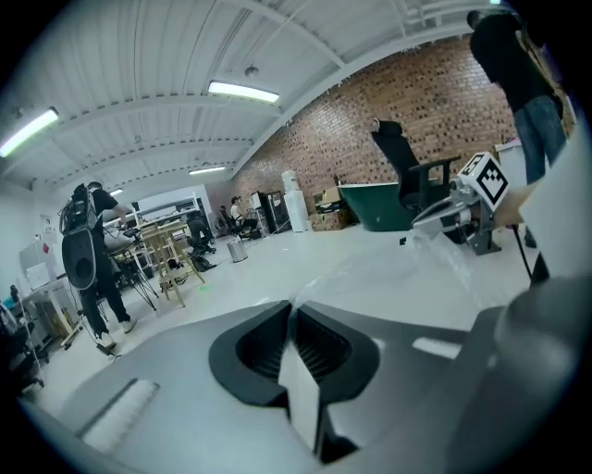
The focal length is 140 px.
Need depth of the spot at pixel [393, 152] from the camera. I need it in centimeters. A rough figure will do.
87 centimeters

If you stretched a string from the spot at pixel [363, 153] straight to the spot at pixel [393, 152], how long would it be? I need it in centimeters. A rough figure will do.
121 centimeters

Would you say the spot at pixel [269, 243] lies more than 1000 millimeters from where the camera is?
yes

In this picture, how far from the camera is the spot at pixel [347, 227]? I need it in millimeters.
2200 millimeters

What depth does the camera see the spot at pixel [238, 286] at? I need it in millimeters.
1211 millimeters

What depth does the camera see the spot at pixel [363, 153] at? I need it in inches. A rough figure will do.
73 inches

